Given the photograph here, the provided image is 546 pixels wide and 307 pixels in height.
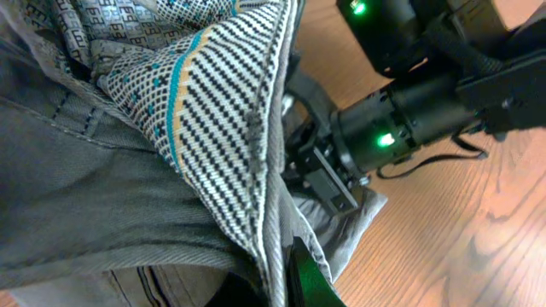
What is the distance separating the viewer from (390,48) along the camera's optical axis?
0.580ft

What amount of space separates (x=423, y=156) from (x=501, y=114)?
0.265m

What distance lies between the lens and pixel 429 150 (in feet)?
1.341

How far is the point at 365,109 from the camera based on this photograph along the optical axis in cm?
20.4

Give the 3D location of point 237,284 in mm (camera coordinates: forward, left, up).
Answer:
(62, 9, -29)

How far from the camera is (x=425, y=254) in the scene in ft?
1.138

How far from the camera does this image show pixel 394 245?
335 millimetres

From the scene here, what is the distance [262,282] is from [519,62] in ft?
0.521

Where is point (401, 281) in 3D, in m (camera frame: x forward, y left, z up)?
(0.323, -0.148, -0.151)

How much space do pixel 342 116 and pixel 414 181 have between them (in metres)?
0.226

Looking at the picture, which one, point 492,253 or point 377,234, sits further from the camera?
point 492,253

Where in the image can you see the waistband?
(213, 101)

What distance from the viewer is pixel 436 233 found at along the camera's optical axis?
0.363 metres

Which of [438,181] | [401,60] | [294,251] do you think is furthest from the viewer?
[438,181]

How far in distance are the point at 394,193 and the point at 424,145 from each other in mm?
178

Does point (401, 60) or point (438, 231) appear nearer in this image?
point (401, 60)

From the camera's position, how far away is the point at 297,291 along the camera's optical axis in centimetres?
6.3

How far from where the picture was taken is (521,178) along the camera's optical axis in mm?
465
